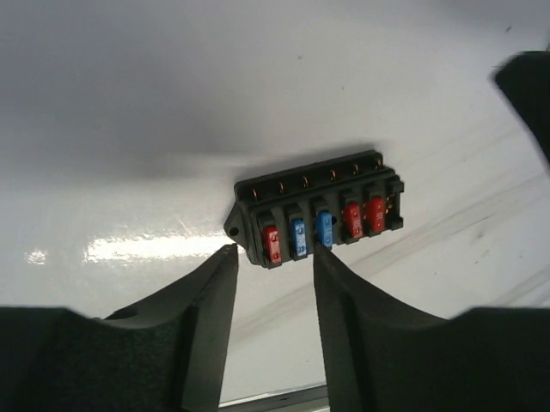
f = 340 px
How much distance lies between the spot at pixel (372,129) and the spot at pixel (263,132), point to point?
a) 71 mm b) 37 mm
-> a
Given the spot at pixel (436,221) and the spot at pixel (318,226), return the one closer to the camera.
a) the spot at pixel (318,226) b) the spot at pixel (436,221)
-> a
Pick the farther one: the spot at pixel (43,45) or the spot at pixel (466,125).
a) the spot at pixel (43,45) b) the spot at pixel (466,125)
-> b
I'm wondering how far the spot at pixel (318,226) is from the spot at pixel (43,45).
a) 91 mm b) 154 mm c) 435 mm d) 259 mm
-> b
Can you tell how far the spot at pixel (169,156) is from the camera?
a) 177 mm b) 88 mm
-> a
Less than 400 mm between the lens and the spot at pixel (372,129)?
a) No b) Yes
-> b
